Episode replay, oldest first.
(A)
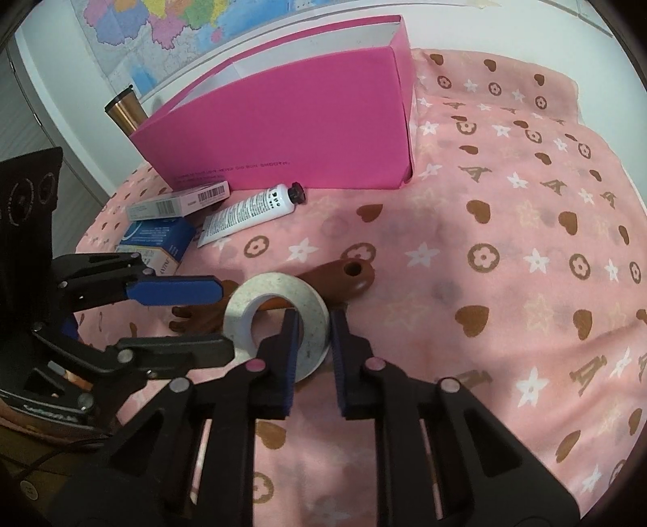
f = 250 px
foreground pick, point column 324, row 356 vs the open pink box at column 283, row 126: point column 324, row 356
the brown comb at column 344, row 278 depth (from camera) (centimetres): 13.0
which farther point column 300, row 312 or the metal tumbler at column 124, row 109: metal tumbler at column 124, row 109
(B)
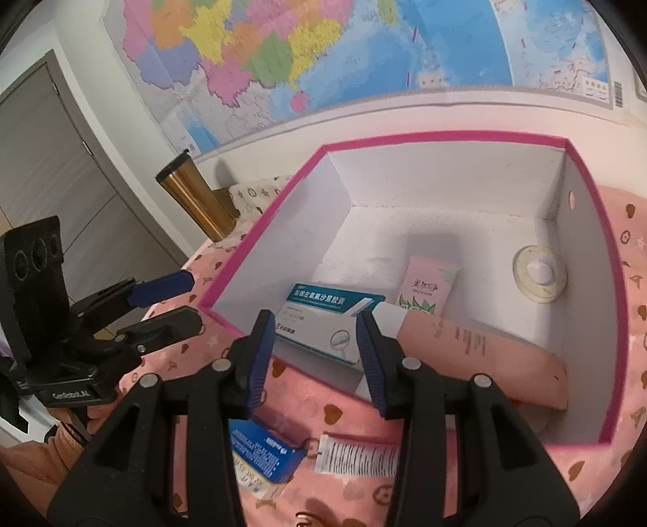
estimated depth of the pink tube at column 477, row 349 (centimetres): 12.9
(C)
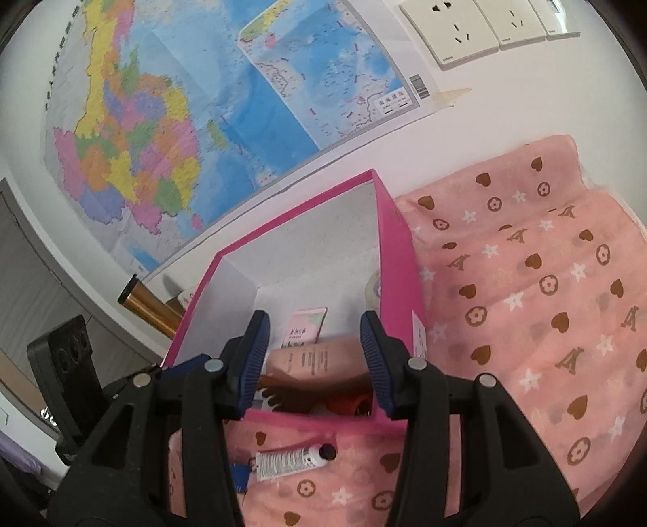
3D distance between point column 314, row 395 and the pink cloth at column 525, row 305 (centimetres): 21.4
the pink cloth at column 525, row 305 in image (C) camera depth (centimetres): 15.6
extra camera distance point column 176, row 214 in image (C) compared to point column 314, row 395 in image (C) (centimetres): 20.8
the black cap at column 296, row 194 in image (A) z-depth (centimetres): 18.2
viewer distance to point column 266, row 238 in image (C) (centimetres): 35.5
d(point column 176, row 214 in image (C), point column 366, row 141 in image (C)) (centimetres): 36.3
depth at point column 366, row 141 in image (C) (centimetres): 26.7
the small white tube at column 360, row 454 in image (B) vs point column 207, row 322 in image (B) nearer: small white tube at column 360, row 454 in image (B)
